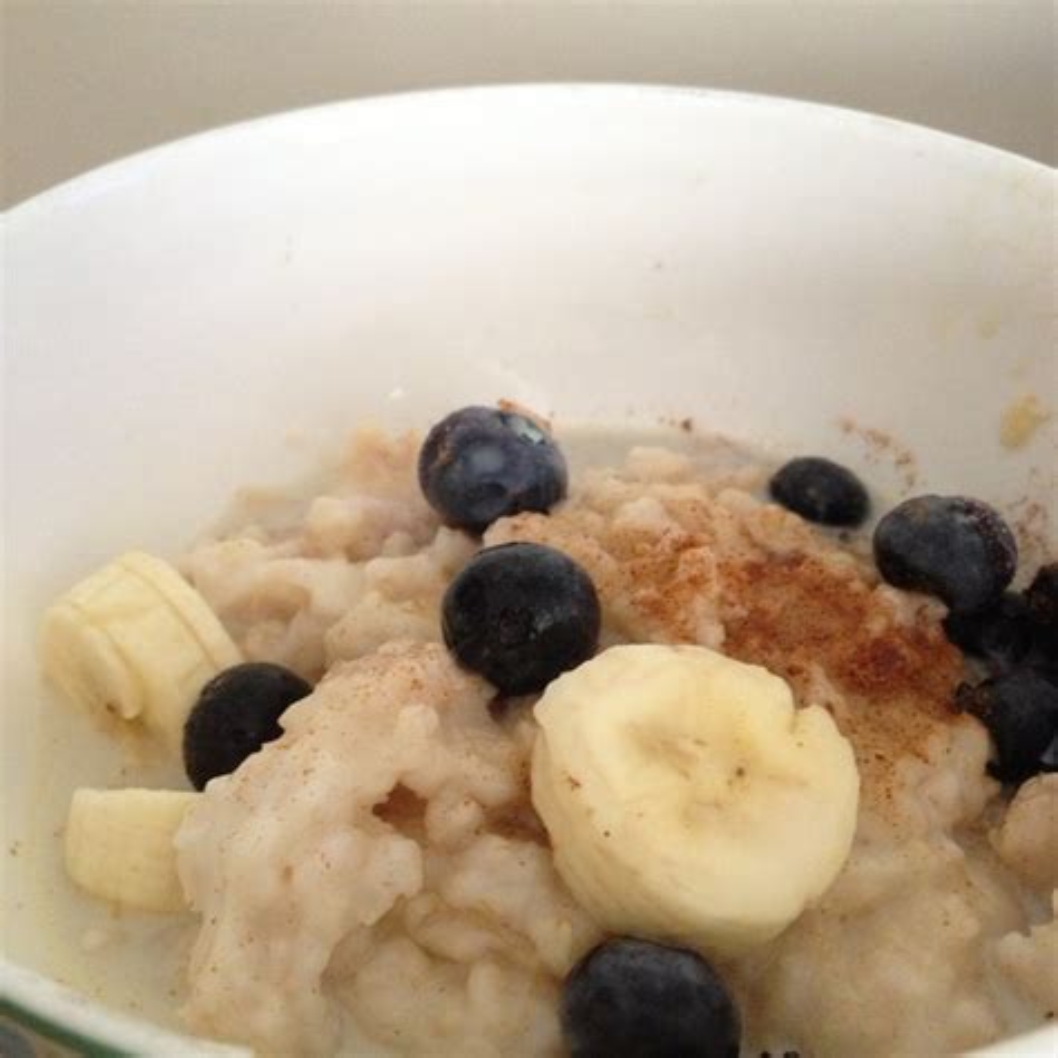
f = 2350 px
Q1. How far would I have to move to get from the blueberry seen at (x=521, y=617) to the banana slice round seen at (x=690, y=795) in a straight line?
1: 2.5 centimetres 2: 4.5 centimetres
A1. 1

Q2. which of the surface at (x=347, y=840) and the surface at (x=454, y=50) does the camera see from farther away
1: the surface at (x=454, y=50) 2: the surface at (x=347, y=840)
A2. 1

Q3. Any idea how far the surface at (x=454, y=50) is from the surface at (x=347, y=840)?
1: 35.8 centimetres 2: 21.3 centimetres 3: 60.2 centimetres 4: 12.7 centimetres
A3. 4

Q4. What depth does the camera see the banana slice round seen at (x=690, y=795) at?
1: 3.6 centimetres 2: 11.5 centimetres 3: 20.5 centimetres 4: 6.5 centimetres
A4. 3

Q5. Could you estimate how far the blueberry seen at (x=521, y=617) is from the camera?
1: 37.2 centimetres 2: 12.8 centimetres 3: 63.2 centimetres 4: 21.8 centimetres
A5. 4

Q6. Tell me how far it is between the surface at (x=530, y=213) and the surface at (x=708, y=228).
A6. 2.1 centimetres

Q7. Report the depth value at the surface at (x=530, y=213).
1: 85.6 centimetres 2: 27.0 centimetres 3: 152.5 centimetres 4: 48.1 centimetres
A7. 2

